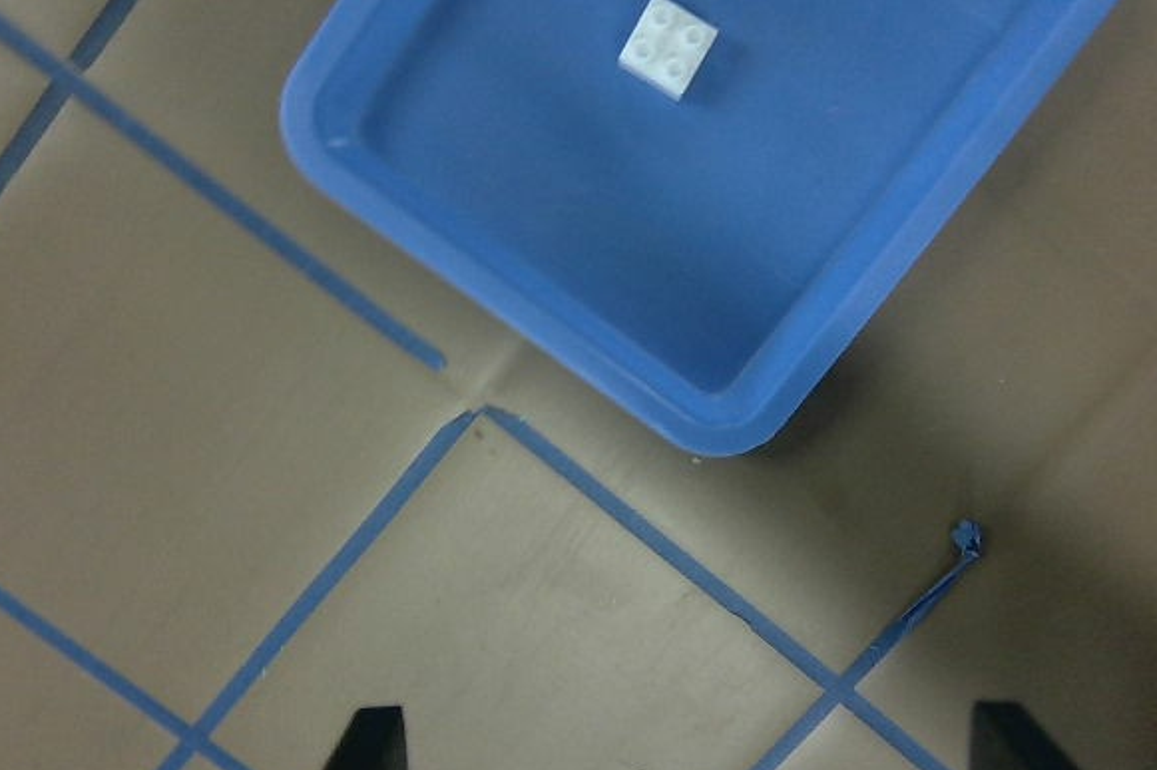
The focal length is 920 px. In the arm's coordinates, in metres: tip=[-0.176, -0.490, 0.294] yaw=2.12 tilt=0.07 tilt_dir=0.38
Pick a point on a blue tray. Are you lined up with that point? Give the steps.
Blue tray: pixel (697, 249)
Spot straight below the gripper: (654, 411)
Offset right in the image ~ 0.021 m
Offset up in the image ~ 0.071 m
Image right, in the arm's axes = (cos(yaw), sin(yaw)) = (cos(2.12), sin(2.12)) = (-0.522, 0.853)
Image up, in the arm's axes = (-sin(yaw), cos(yaw)) = (-0.853, -0.522)
Move = offset right * image right + offset up * image up = 0.021 * (-0.522, 0.853) + 0.071 * (-0.853, -0.522) = (-0.072, -0.019) m
Goal = tip + move = (-0.176, -0.490) + (-0.072, -0.019) = (-0.248, -0.509) m
Distance to move = sqrt((-0.072)**2 + (-0.019)**2) = 0.074 m
Lined up (within 0.02 m)? 0.074 >= 0.02, so no
